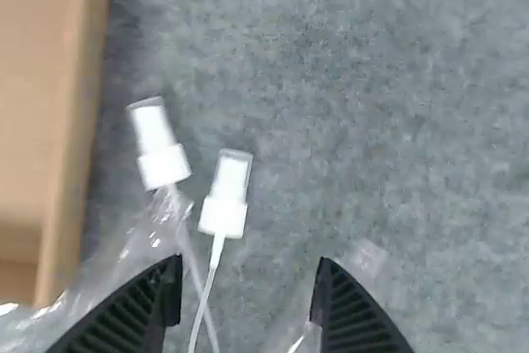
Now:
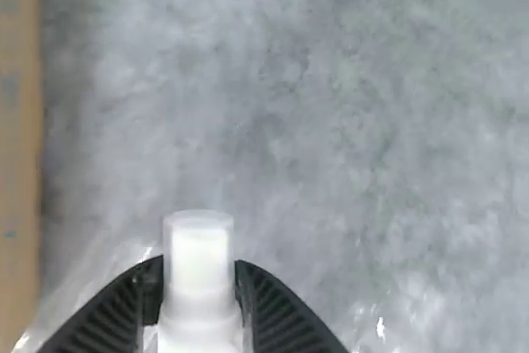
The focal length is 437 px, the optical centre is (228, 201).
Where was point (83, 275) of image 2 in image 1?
[116, 240]
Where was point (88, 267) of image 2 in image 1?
[120, 234]
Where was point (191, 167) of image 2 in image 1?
[197, 158]
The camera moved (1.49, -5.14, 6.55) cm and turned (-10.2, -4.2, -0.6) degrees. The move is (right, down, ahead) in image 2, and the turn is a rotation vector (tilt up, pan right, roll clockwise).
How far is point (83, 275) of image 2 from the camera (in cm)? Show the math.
Same point in image 1: (116, 240)
Lens distortion: small
Without the rotation = (116, 240) rotated by (10.2, 4.2, 0.6) degrees = (150, 161)
Disparity in y = 161 - 275 = -114 px
Pixels from centre = 161 - 201 = -40 px
Depth = (focal length * move down - pixels from centre * move ahead) / disparity = (437 * (-5.14) - (-40) * 6.55) / (-114) = (-2246.18 - (-262)) / (-114) = -1984.18 / (-114) = 17.4 cm
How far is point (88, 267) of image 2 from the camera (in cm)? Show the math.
Same point in image 1: (120, 234)
Lens distortion: small
Without the rotation = (120, 234) rotated by (10.2, 4.2, 0.6) degrees = (153, 155)
Disparity in y = 155 - 267 = -112 px
Pixels from centre = 155 - 201 = -46 px
Depth = (focal length * move down - pixels from centre * move ahead) / disparity = (437 * (-5.14) - (-46) * 6.55) / (-112) = (-2246.18 - (-301.3)) / (-112) = -1944.88 / (-112) = 17.4 cm
